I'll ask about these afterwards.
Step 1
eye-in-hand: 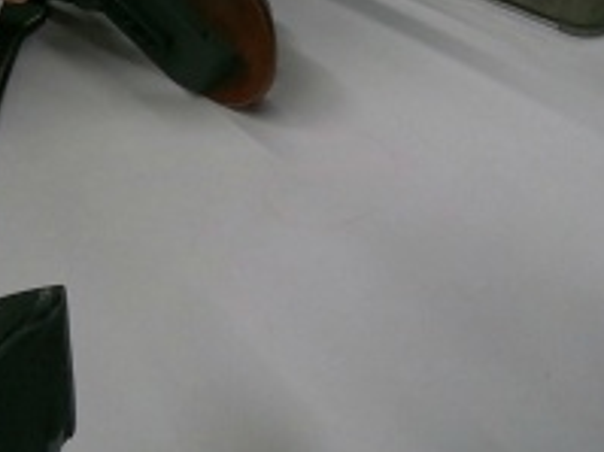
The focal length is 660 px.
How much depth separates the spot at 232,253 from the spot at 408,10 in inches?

2.4in

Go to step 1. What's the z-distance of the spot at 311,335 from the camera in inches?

6.1in

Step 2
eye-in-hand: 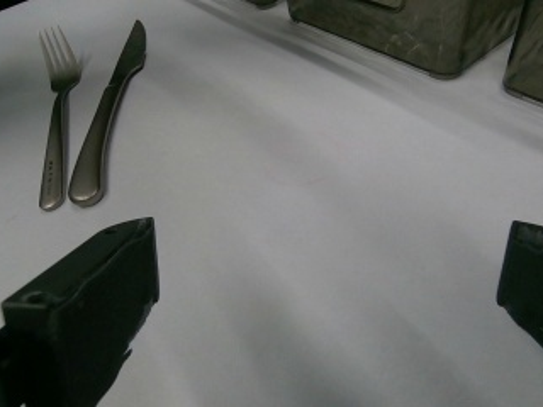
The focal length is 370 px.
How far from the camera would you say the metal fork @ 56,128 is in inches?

10.0in

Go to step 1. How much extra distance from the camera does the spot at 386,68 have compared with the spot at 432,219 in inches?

1.9in

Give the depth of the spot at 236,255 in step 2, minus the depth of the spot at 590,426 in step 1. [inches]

1.3in

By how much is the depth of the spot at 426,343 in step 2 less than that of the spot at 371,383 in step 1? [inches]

0.9in

